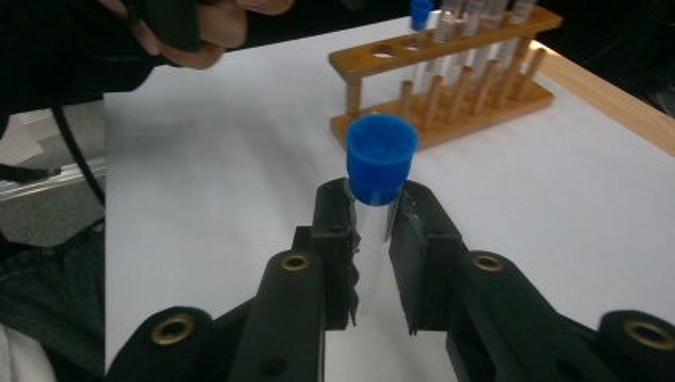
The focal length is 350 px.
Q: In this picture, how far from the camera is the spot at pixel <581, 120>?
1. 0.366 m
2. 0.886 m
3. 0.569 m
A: 1
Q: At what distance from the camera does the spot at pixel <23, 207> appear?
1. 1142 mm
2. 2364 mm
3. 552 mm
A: 1
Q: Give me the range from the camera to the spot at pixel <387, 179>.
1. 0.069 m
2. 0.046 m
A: 1
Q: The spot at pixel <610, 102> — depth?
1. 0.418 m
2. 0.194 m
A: 1
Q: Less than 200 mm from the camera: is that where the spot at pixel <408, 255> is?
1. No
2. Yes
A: 2
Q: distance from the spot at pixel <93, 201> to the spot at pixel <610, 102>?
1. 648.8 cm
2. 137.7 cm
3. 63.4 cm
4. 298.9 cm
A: 2
